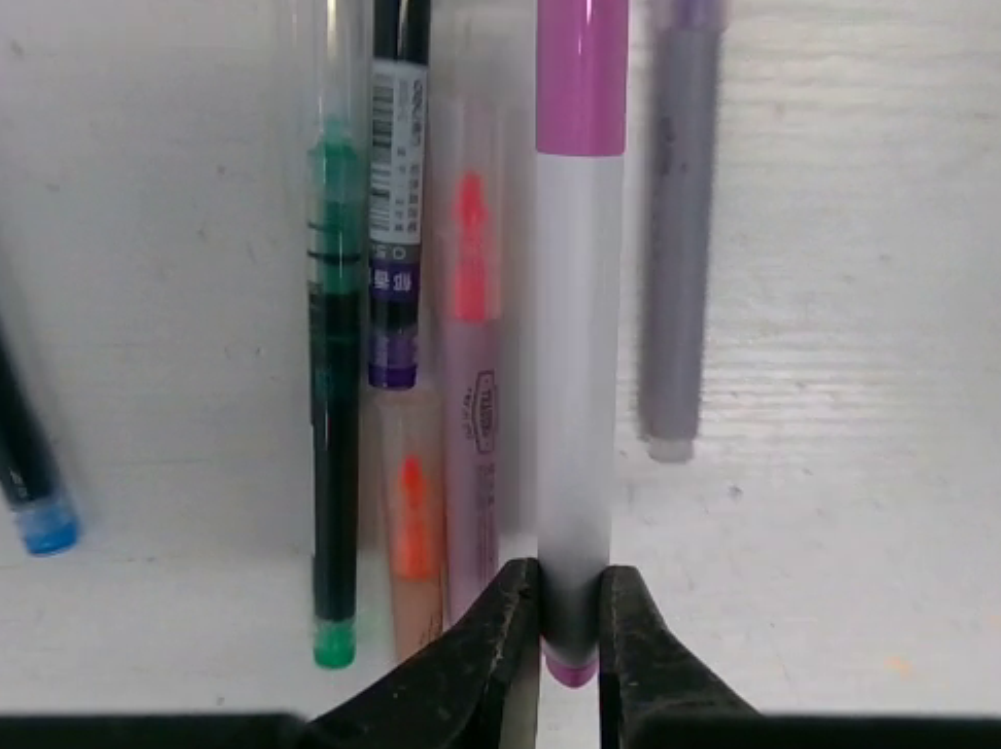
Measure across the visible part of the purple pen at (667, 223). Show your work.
Physical span ≈ 1.3 cm
Edge pixels: (645, 223), (710, 225)
Apparent span = √((710 − 645)² + (225 − 223)²) = 65 px
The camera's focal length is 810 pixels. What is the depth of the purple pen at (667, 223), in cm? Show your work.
Distance = focal length × physical span ÷ apparent span = 810 × 1.3 ÷ 65 = 16.2 cm
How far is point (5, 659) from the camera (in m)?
0.18
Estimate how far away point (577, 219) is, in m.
0.12
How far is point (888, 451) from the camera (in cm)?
18.3
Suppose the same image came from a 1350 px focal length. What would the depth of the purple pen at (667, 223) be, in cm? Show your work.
Distance = focal length × physical span ÷ apparent span = 1350 × 1.3 ÷ 65 = 27.0 cm
